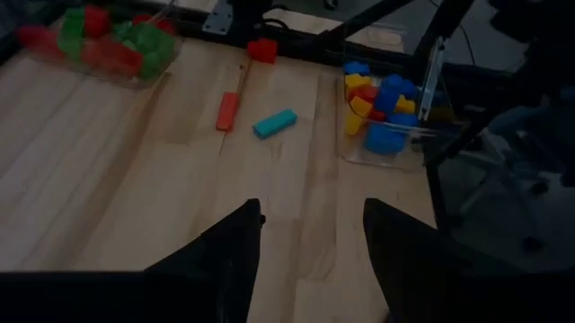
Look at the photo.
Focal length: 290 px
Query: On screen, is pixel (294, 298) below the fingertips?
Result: Yes.
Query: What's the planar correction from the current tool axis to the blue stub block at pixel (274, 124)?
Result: Move 0.036 m to the left and 0.045 m down.
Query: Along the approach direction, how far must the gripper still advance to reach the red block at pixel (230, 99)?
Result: 0.401 m forward.
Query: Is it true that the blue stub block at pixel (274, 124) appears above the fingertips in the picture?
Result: Yes.
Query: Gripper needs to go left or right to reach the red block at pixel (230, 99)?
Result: Left, as far as I can tell.
